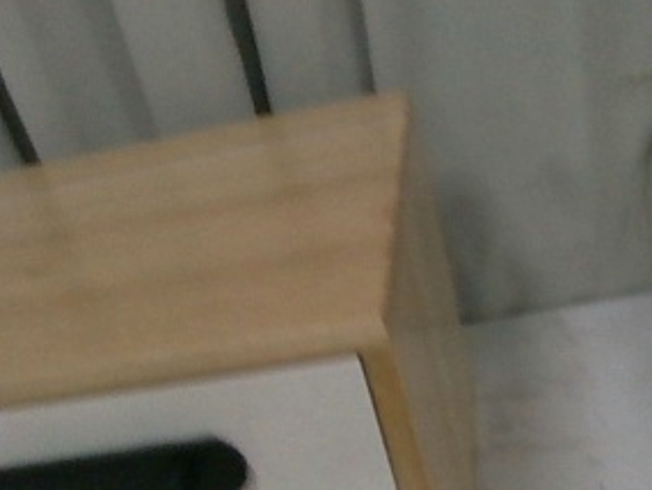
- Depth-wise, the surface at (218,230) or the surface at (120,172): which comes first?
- The surface at (218,230) is closest.
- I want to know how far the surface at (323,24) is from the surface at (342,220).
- approx 21.1 cm
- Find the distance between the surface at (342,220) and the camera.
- Around 38.4 cm.
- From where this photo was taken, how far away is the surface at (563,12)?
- I'd say 55.6 cm.
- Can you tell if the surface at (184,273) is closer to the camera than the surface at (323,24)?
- yes
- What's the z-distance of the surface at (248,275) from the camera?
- The surface at (248,275) sits about 35.7 cm away.
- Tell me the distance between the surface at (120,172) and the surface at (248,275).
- Estimated: 19.3 cm.
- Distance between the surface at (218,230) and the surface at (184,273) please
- Straight line: 4.1 cm.
